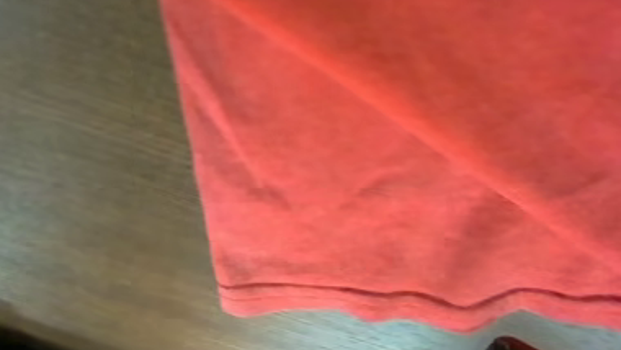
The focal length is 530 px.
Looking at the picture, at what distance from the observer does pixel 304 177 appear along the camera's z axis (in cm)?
18.5

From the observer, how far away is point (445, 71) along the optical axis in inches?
6.20

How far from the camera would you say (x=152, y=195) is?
7.69 inches

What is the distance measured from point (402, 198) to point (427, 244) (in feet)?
0.07

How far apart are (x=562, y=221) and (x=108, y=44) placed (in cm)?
15.8

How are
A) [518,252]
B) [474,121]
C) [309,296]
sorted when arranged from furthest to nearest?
1. [309,296]
2. [518,252]
3. [474,121]

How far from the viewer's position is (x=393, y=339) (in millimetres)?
237

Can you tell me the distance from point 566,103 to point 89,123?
15.0 cm

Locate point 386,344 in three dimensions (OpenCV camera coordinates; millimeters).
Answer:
(32, 73, 239)

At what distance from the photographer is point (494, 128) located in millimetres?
168

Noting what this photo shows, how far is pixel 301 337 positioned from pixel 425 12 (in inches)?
6.06

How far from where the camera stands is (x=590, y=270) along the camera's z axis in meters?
0.20

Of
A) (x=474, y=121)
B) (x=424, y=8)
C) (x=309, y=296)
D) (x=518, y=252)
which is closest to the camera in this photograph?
(x=424, y=8)

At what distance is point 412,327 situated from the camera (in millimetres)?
231

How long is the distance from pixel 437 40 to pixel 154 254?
137 mm

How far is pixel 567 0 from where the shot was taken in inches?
5.74

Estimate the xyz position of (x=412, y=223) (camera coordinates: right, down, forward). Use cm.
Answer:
(3.5, 1.7, 19.3)

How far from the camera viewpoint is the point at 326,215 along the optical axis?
19.4cm

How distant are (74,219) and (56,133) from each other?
43mm

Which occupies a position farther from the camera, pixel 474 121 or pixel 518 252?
pixel 518 252

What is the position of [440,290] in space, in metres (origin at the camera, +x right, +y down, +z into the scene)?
(0.049, 0.044, 0.213)

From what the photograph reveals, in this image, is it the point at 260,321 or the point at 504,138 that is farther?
the point at 260,321
